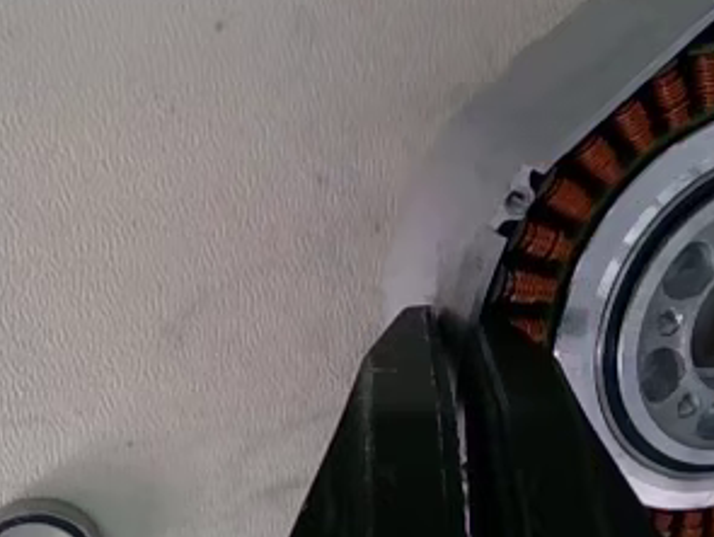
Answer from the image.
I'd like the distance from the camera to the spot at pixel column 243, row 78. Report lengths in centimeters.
About 14.6 cm.
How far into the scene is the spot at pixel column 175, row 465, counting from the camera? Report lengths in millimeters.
About 156 mm.
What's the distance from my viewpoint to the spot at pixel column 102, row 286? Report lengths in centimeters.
About 14.8 cm.
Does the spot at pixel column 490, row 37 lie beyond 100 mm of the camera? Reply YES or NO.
YES.
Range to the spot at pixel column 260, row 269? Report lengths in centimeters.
About 15.3 cm.
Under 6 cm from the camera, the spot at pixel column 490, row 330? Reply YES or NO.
NO.
